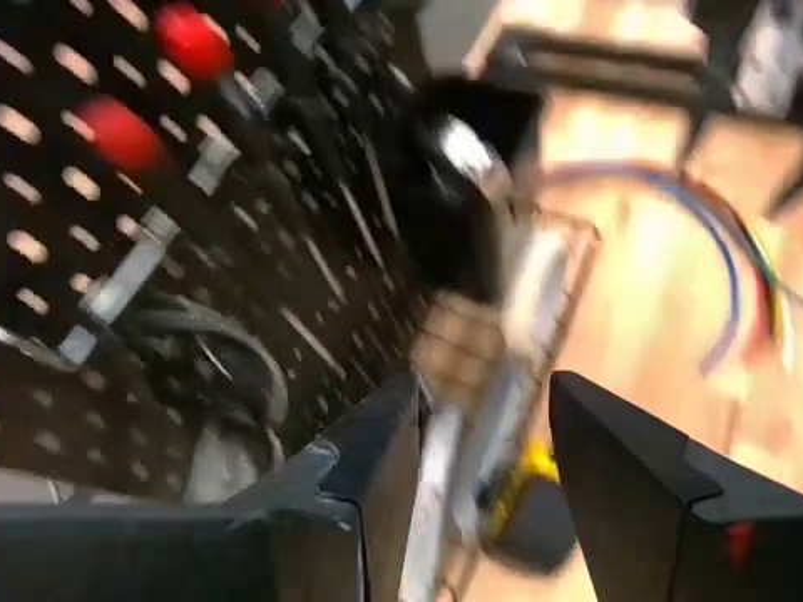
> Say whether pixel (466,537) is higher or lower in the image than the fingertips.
lower
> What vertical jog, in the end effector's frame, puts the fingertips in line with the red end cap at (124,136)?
up by 4.8cm
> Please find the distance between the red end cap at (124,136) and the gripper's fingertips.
14.9cm
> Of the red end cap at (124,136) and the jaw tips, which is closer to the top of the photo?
the red end cap at (124,136)
